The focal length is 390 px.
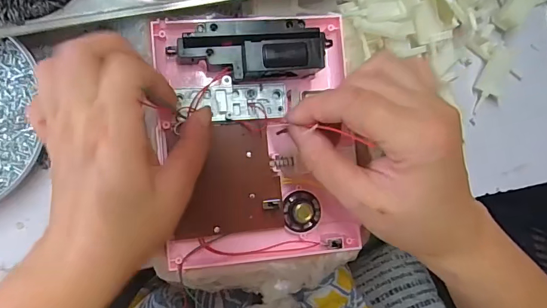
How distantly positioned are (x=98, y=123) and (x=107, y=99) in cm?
1.3

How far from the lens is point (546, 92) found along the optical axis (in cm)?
36.3

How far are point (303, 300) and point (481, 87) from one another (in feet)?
0.803

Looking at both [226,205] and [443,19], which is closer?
[226,205]

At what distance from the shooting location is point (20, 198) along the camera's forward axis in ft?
0.889

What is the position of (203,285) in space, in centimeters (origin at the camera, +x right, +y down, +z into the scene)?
(-4.7, 8.7, 26.4)

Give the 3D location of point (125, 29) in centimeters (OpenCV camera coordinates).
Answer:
(-9.7, -8.2, 24.9)

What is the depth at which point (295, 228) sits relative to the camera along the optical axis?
0.278 meters

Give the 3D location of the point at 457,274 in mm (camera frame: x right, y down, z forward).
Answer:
(104, 68, 234)

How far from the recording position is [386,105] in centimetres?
19.9

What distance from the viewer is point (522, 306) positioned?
249 millimetres

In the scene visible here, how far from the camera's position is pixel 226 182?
0.870 feet

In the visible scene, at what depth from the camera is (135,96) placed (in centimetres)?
20.1

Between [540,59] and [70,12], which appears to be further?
[540,59]

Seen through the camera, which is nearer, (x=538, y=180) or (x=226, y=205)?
(x=226, y=205)

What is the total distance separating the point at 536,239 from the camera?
2.905ft

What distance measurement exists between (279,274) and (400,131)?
13.4 centimetres

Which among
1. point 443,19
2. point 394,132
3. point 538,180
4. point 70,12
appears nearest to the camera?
point 394,132

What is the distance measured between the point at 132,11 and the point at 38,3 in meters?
0.055

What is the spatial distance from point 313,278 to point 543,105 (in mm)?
259

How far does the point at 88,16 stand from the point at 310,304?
30.1 cm

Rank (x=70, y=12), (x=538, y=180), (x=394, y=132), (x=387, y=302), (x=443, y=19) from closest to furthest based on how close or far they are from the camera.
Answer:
(x=394, y=132) → (x=70, y=12) → (x=443, y=19) → (x=538, y=180) → (x=387, y=302)

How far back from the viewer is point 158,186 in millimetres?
213
